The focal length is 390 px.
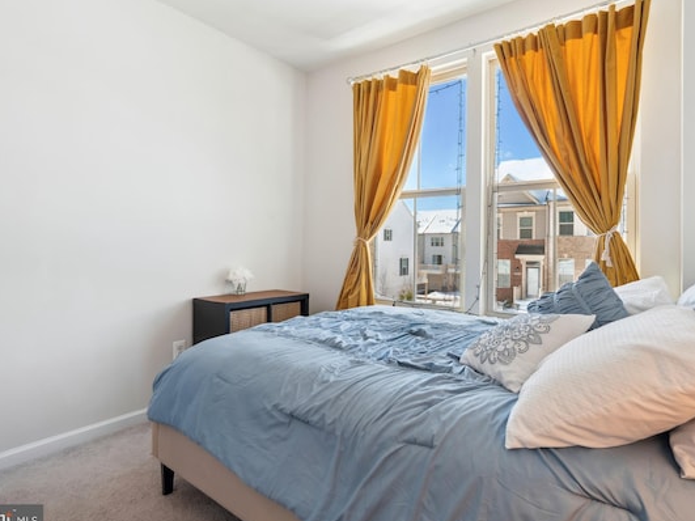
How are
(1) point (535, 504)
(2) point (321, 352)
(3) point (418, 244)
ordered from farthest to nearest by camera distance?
1. (3) point (418, 244)
2. (2) point (321, 352)
3. (1) point (535, 504)

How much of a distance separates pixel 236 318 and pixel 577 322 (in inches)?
87.5

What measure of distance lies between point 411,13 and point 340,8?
510mm

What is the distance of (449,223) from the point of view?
9.97 ft

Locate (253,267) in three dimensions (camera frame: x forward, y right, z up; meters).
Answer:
(3.36, -0.79, -0.06)

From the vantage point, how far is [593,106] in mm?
2260

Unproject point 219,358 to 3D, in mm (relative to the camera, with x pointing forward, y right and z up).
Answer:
(1561, -496, -379)

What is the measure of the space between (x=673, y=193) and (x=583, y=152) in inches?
21.0

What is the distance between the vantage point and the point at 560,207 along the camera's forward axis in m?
2.57

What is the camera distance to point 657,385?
28.7 inches

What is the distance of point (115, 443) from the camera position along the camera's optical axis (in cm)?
240

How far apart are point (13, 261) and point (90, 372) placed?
773mm

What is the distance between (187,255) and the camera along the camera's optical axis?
292 cm

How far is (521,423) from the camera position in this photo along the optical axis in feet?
2.76

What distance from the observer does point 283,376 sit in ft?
4.40

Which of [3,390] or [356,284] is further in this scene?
[356,284]

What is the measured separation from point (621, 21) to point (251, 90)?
2656mm

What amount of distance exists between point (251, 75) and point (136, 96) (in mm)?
1014

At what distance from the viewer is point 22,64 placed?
2.18 meters

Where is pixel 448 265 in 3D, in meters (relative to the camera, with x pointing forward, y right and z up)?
(3.04, 0.80, -0.04)

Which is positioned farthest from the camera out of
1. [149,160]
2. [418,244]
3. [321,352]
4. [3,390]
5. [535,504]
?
[418,244]

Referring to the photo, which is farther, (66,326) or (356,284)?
(356,284)
